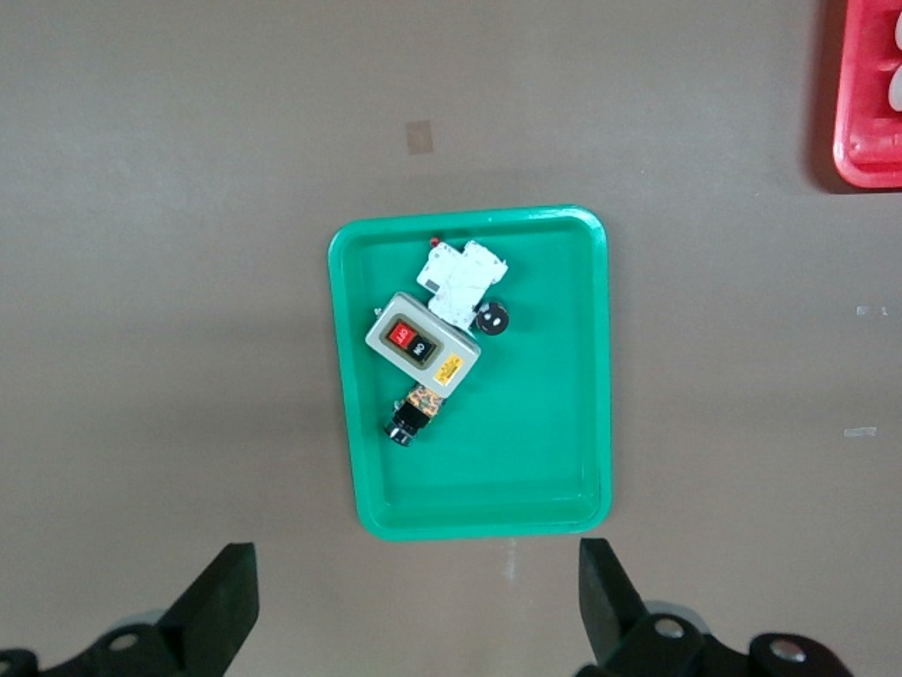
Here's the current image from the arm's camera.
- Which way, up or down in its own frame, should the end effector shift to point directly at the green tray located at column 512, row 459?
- down
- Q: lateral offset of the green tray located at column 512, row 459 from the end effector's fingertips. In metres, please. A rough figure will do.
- right by 0.07 m
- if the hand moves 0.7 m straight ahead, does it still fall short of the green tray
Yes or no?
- no
